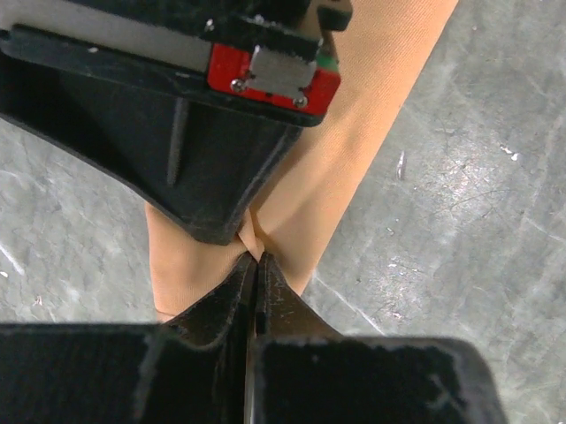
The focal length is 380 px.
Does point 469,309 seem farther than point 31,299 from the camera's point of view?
No

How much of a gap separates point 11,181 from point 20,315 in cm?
7.4

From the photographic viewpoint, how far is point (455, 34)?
12.0cm

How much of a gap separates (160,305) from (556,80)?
0.523ft

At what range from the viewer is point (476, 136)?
0.131 meters

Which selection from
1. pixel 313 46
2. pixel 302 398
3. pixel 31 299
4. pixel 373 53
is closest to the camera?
pixel 302 398

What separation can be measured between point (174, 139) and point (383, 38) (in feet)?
0.241

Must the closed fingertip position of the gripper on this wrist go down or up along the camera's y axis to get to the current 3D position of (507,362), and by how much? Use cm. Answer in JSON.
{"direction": "down", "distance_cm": 4.6}

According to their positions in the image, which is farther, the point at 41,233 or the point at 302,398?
the point at 41,233

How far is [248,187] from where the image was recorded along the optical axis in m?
0.103

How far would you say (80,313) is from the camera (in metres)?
0.184

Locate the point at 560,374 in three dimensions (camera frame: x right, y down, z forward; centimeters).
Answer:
(11.7, 6.8, 16.1)

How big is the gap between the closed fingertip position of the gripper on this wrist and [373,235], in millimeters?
45

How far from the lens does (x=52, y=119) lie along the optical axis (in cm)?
8.6

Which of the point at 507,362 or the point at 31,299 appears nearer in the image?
the point at 507,362

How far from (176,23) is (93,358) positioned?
4.1cm

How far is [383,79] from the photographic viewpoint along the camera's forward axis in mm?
125

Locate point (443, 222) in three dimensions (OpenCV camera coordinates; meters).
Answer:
(0.060, 0.004, 0.143)

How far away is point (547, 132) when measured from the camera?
12.7cm

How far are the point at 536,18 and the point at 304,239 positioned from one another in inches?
4.02

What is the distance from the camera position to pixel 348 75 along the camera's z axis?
125mm

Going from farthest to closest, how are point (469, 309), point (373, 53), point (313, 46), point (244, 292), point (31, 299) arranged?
point (31, 299), point (469, 309), point (373, 53), point (244, 292), point (313, 46)

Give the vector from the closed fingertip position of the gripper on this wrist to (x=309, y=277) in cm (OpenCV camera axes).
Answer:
(2.0, 0.9, 0.9)

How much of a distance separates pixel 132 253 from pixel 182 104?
0.102m

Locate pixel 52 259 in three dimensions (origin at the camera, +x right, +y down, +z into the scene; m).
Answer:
(-0.107, 0.022, 0.174)

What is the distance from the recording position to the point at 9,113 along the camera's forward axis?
3.06 inches

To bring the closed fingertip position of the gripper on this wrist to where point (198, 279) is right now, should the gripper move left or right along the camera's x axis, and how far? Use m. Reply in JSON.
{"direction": "left", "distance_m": 0.023}
